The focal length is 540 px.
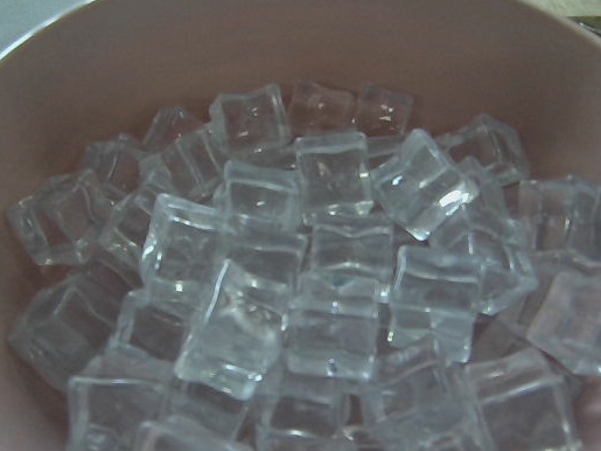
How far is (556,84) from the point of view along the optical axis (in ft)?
0.585

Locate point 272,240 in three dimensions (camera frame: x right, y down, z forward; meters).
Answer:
(-0.009, 0.005, 0.168)

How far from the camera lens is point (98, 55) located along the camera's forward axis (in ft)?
0.589

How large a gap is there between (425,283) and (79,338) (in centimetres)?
9.9

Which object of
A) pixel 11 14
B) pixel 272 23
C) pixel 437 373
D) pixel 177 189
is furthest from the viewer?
pixel 11 14

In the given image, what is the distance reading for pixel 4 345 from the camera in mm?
140

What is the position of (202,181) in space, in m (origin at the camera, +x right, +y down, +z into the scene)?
(-0.033, -0.015, 0.179)

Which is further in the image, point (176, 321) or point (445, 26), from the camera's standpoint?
point (445, 26)

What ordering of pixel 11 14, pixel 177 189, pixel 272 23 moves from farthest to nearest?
pixel 11 14 > pixel 272 23 > pixel 177 189

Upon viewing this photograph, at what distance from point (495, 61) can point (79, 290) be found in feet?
0.507

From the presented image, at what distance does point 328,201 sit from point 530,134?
0.074 metres

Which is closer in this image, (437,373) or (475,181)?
(437,373)

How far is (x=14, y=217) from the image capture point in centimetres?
15.9

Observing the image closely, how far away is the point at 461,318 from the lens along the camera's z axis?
15.3cm

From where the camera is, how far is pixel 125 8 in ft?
0.596

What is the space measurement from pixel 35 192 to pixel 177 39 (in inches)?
2.87

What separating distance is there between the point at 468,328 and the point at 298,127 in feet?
0.316

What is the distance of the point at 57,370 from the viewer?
14.2 cm

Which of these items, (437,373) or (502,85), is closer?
(437,373)

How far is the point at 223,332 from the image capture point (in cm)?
14.7

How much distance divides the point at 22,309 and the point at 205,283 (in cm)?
5.3

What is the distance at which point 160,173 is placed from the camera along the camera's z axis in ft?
0.572

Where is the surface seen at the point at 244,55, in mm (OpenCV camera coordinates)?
(-21, -64, 205)
